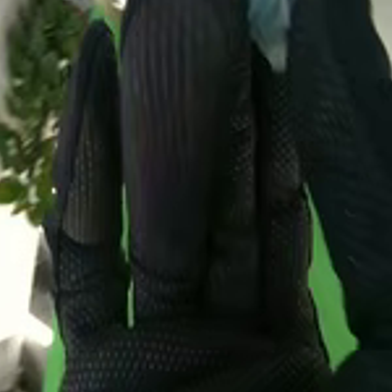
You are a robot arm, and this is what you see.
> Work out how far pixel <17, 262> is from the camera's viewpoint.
approximately 3.17 meters
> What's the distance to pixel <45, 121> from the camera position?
approximately 2.76 meters
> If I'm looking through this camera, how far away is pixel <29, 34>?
approximately 2.66 meters
